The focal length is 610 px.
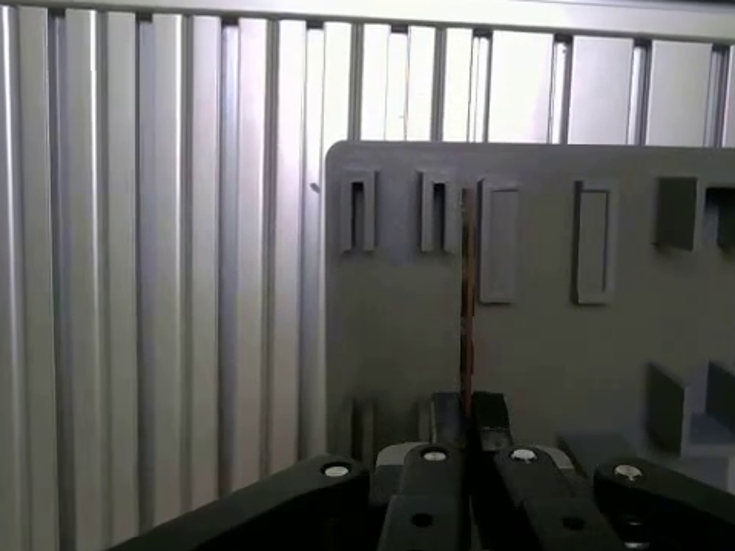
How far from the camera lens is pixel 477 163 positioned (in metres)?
0.280

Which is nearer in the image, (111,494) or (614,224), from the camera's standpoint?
(614,224)

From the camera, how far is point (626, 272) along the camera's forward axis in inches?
11.28

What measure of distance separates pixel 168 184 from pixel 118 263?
4.5cm

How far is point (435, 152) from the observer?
0.280 metres

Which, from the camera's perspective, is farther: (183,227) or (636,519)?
(183,227)

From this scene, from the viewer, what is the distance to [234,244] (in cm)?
29.9

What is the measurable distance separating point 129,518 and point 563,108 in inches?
11.73

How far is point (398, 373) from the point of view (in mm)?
297

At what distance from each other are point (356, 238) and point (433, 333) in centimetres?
6.0

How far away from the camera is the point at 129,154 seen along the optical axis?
0.966 ft

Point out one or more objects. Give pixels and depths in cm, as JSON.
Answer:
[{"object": "ribbed aluminium table", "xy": [111, 260], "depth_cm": 30.2}, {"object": "flat grey plastic fixture plate", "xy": [539, 352], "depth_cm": 29.3}]

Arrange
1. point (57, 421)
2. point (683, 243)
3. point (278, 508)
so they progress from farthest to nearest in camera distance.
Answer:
point (57, 421) > point (683, 243) > point (278, 508)

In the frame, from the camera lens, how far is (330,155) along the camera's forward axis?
0.282 meters

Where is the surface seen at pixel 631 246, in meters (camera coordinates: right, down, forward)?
(0.128, -0.014, 0.284)

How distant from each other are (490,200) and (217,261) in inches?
5.29

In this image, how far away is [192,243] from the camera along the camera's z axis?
11.80 inches

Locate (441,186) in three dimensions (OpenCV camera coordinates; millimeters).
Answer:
(34, -41, 276)
